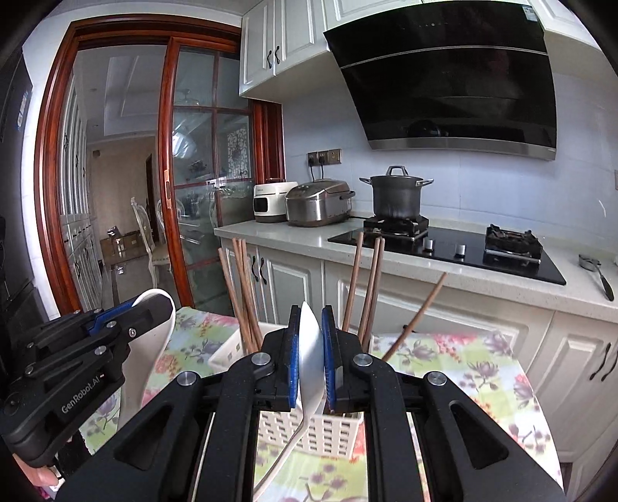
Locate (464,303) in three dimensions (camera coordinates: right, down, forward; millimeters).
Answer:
(397, 123, 512)

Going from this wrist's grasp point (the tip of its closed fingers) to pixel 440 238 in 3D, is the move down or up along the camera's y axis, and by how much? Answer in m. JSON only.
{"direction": "up", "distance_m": 0.101}

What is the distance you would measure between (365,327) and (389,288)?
0.47m

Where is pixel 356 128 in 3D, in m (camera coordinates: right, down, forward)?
(0.257, -0.707, 1.173)

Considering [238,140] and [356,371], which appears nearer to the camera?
[356,371]

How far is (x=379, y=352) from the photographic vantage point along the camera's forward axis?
406 mm

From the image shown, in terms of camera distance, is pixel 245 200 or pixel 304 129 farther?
pixel 245 200

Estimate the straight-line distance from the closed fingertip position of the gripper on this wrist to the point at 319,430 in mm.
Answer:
148

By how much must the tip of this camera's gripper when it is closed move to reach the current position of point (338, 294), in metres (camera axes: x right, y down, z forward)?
(0.094, 0.096, 0.680)

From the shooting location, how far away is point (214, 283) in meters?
1.54

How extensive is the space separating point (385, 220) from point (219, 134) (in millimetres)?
1208

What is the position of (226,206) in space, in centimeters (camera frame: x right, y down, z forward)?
(-56.8, -33.0, 151.6)

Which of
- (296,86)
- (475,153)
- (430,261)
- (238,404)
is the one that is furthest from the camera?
(296,86)

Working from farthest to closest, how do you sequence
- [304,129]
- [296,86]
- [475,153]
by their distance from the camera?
[304,129], [296,86], [475,153]

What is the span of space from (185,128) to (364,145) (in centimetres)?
106.7

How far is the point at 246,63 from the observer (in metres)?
1.10

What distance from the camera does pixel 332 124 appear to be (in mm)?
1267

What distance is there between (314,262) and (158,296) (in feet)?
2.36

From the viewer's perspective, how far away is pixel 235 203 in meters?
1.56

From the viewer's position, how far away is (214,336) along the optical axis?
1.545ft

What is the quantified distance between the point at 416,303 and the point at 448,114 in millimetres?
749

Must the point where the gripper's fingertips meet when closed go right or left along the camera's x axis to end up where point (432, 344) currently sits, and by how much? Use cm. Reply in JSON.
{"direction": "right", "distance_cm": 24.0}

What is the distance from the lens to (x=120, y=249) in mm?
4202

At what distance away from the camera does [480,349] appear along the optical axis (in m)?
0.36

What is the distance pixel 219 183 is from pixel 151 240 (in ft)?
5.11

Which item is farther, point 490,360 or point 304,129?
point 304,129

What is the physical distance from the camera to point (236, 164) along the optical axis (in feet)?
4.95
